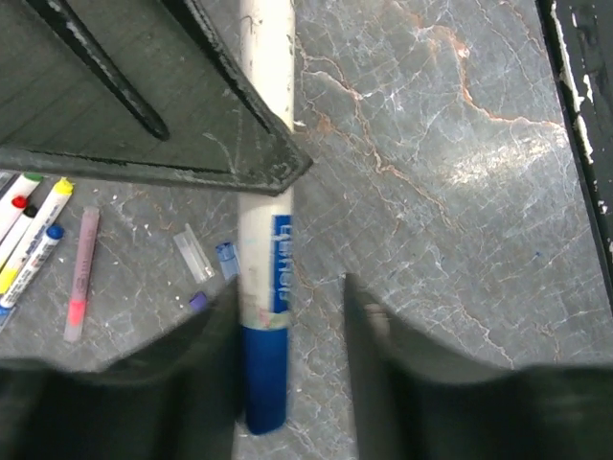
The z-distance from the camera to the spot at <36, 266> is 32 centimetres.
The real-world distance between the spot at <95, 261> and the spot at <496, 56> is approximately 32 centimetres.
The depth of the spot at <301, 112> is 27 centimetres.
